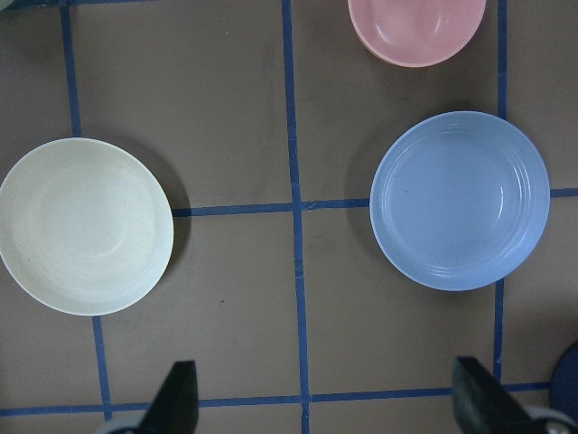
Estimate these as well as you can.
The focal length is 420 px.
The lateral correction needed for the blue plate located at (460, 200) is to the right.
The approach depth from the fingertips to the blue plate is about thirty-three centimetres.
From the wrist cam's viewpoint, getting the tool on the blue plate means going up.
